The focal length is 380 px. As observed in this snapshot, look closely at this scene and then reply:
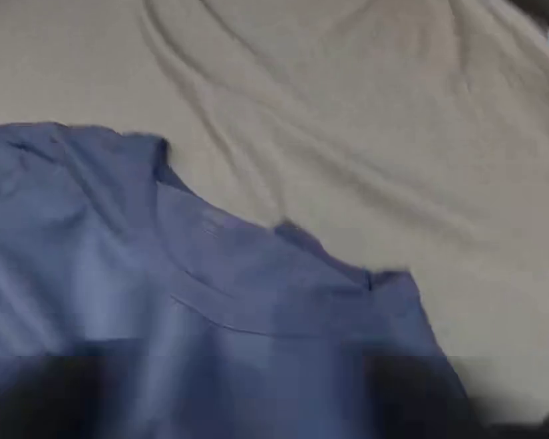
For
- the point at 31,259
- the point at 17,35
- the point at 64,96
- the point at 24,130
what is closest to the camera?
the point at 31,259

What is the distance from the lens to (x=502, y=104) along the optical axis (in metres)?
0.32

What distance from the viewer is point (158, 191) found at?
0.881 feet

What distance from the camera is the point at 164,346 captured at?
0.680ft

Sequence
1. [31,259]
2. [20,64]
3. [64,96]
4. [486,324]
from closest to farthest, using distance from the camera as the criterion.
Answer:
[486,324] < [31,259] < [64,96] < [20,64]

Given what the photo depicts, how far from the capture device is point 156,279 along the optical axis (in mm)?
234

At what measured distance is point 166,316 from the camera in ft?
0.72

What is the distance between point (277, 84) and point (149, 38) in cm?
18.8

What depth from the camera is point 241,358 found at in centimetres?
20.5

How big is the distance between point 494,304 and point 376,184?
0.383ft

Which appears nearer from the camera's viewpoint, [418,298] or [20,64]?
[418,298]

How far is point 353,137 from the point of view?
29.4cm

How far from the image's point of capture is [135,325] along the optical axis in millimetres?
217

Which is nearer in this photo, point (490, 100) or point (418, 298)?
point (418, 298)

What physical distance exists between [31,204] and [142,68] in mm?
188

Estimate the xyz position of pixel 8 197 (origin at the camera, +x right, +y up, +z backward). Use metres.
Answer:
(-0.230, 0.015, -0.275)

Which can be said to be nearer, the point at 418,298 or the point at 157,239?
the point at 418,298

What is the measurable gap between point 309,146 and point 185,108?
0.12 m

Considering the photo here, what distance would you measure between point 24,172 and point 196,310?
0.692ft

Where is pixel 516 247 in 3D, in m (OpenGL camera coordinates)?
(0.171, -0.023, -0.235)

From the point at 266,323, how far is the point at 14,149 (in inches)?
11.12

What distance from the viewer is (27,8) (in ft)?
1.72

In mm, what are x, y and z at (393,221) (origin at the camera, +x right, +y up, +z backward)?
(81, -2, -249)
